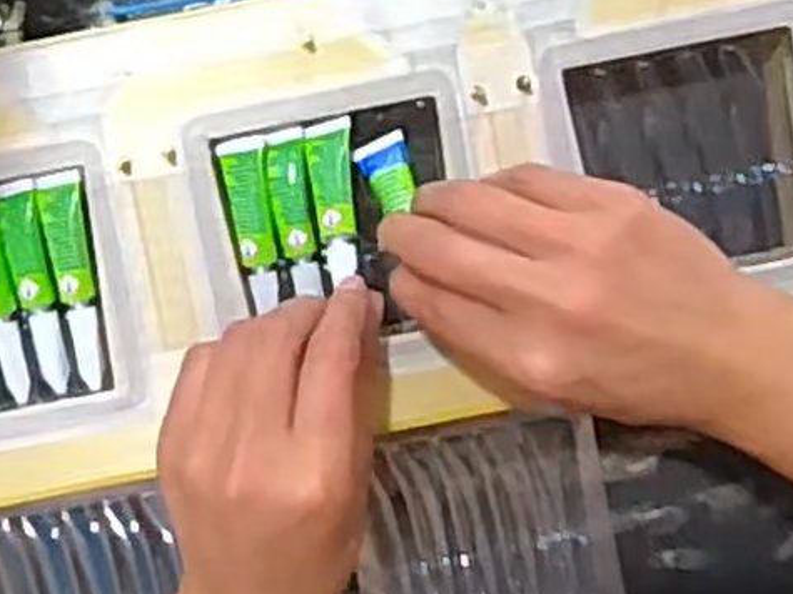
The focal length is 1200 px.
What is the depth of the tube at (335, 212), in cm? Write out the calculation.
Edges: (324, 120), (334, 288)
Actual size ~ 6.2 cm
Size in pixels = sqrt((334 - 324)**2 + (288 - 120)**2) = 168 px
Distance = focal length * actual size / size in pixels = 1200 * 6.2 / 168 = 44.3 cm
